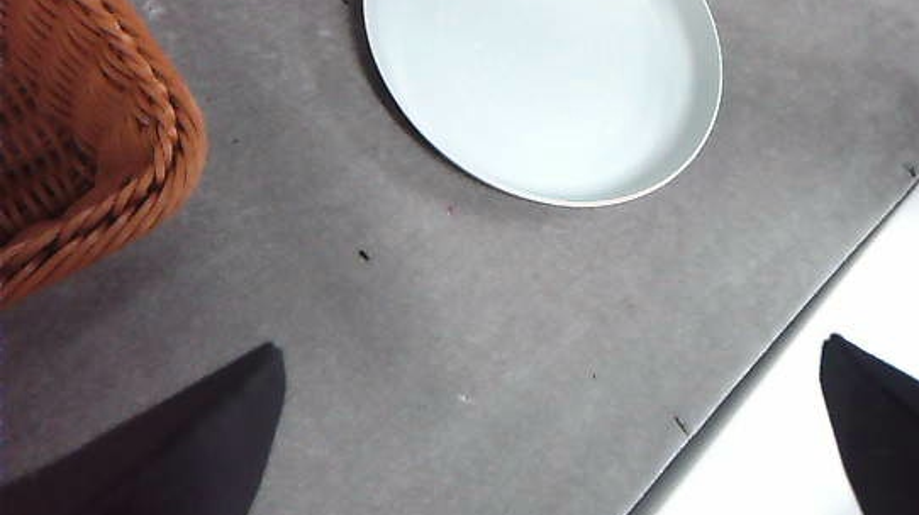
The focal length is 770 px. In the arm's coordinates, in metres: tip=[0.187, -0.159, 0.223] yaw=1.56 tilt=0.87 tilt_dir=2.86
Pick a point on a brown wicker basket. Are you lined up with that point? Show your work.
Brown wicker basket: at (104, 141)
Where the gripper would land if lowered vertically: (397, 481)
Gap right in the image ≈ -0.118 m
Gap up in the image ≈ 0.107 m
Image right, in the arm's axes = (cos(yaw), sin(yaw)) = (cos(1.56), sin(1.56)) = (0.011, 1.000)
Image up, in the arm's axes = (-sin(yaw), cos(yaw)) = (-1.000, 0.011)
Move = gap right × image right + gap up × image up = -0.118 × (0.011, 1.000) + 0.107 × (-1.000, 0.011) = (-0.108, -0.117) m
Target = tip + move = (0.187, -0.159) + (-0.108, -0.117) = (0.079, -0.276) m
Length of the move = √((-0.108)² + (-0.117)²) = 0.159 m
Lined up (within 0.02 m)? 0.159 ≥ 0.02, so no
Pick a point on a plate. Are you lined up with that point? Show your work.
Plate: at (545, 39)
Where the gripper would land if lowered vertically: (397, 481)
Gap right in the image ≈ 0.054 m
Gap up in the image ≈ 0.211 m
Image right, in the arm's axes = (cos(yaw), sin(yaw)) = (cos(1.56), sin(1.56)) = (0.011, 1.000)
Image up, in the arm's axes = (-sin(yaw), cos(yaw)) = (-1.000, 0.011)
Move = gap right × image right + gap up × image up = 0.054 × (0.011, 1.000) + 0.211 × (-1.000, 0.011) = (-0.210, 0.056) m
Target = tip + move = (0.187, -0.159) + (-0.210, 0.056) = (-0.023, -0.103) m
Length of the move = √((-0.210)² + 0.056²) = 0.217 m
Lined up (within 0.02 m)? 0.217 ≥ 0.02, so no
